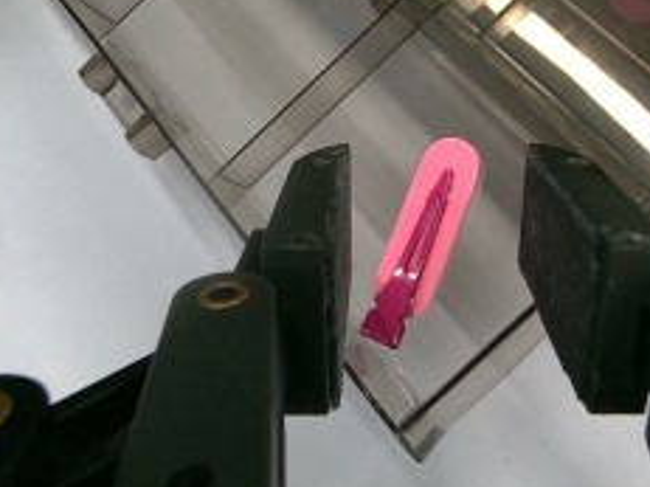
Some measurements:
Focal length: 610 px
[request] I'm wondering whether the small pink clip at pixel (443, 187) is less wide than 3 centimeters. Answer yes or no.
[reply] yes
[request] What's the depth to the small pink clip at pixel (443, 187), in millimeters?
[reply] 145
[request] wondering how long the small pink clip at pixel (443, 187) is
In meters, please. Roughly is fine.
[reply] 0.05
